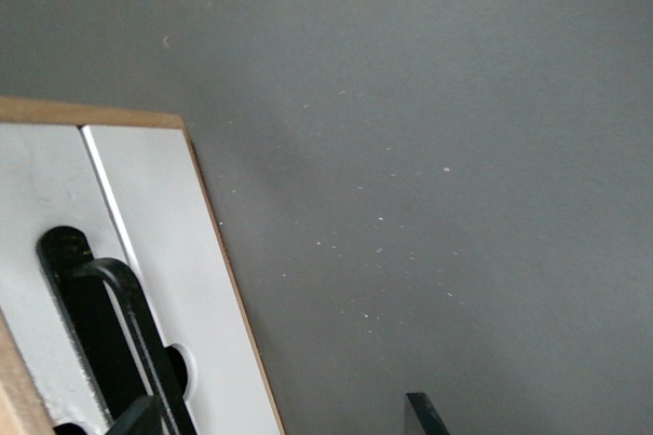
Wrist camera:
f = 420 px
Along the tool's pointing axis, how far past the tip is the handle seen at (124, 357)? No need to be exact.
6 centimeters.

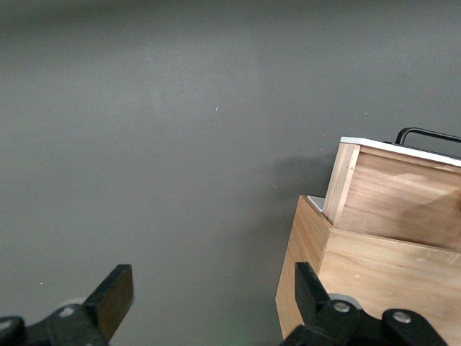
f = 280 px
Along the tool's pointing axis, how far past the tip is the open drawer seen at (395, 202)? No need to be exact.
30 centimeters.

